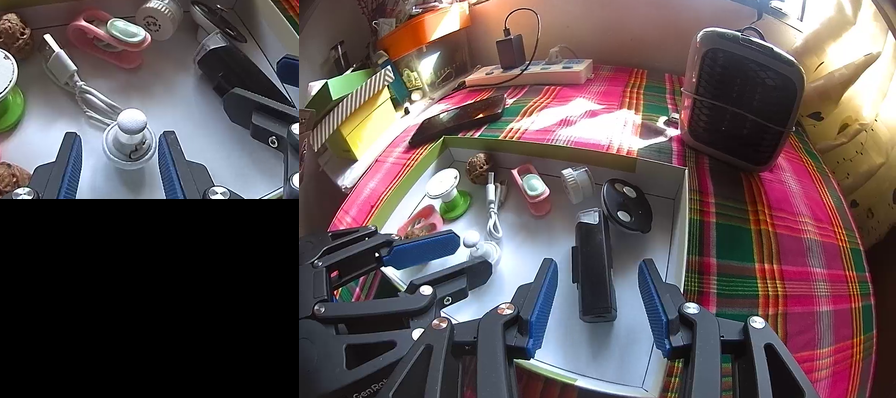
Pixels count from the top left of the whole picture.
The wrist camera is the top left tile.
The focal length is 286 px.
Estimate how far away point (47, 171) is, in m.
0.09
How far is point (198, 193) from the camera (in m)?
0.08
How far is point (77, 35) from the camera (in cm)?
17.0
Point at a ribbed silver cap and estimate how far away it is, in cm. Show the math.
Pixel: (158, 15)
Edges: (146, 2), (176, 29)
Span in pixels = sqrt((176 - 146)**2 + (29 - 2)**2) = 40 px
Actual span ~ 2.5 cm
Distance = focal length * actual span / span in pixels = 286 * 2.5 / 40 = 17.9 cm
